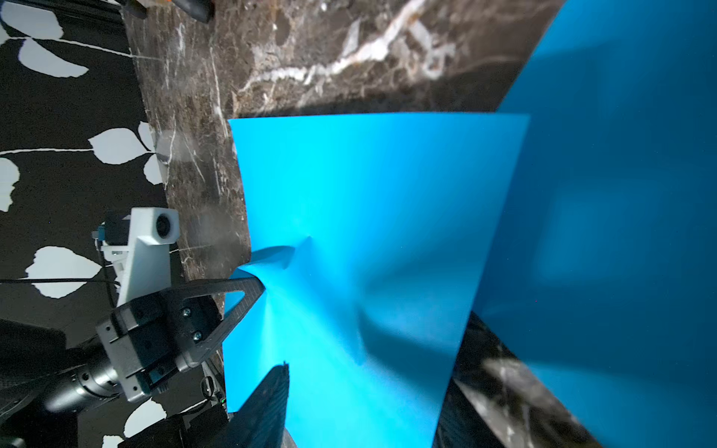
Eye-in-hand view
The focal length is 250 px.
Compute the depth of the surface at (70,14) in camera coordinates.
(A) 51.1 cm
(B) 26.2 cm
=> (A) 51.1 cm
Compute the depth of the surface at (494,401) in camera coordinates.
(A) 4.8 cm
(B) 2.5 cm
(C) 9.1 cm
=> (C) 9.1 cm
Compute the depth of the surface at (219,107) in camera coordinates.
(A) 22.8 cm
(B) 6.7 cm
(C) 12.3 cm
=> (A) 22.8 cm
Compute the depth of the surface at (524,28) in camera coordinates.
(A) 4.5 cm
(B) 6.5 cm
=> (B) 6.5 cm
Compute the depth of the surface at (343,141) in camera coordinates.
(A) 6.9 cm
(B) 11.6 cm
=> (B) 11.6 cm
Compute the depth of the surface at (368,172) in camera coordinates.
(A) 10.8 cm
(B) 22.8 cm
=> (A) 10.8 cm
